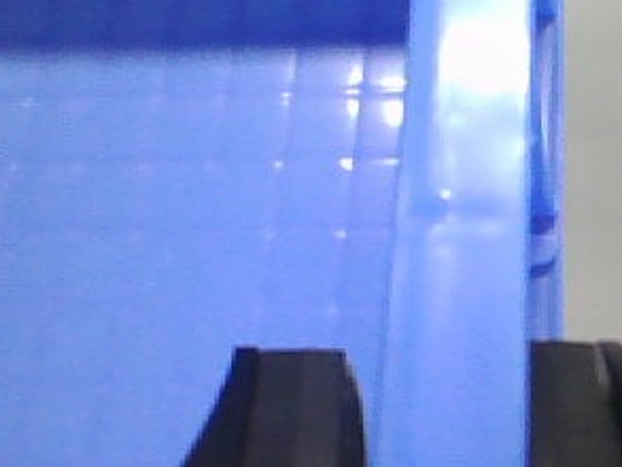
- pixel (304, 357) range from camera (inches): 4.4
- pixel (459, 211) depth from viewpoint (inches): 5.7
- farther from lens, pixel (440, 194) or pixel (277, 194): pixel (277, 194)
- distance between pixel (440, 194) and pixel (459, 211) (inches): 0.2
